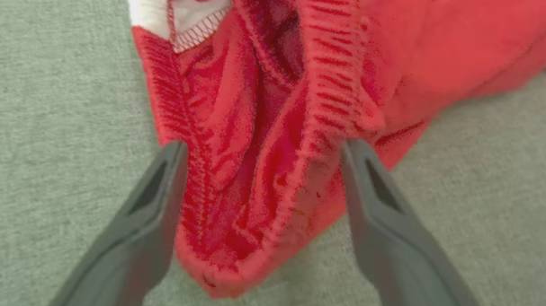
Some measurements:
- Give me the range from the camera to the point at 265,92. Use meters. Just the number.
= 0.14
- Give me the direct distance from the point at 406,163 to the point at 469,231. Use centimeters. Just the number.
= 3
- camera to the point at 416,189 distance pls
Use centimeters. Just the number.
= 15
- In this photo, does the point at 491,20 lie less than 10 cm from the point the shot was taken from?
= no
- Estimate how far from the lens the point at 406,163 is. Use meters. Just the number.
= 0.16
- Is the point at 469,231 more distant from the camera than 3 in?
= yes
